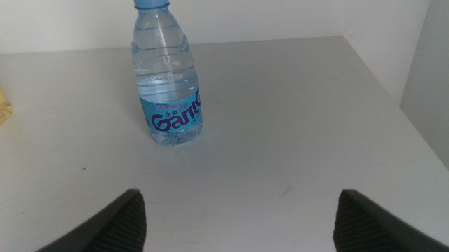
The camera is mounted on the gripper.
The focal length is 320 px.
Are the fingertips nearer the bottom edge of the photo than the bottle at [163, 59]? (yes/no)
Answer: Yes.
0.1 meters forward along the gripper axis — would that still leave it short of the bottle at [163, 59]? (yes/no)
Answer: yes
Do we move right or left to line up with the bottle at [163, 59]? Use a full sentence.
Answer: To line up with the bottle at [163, 59], the gripper must shift left.
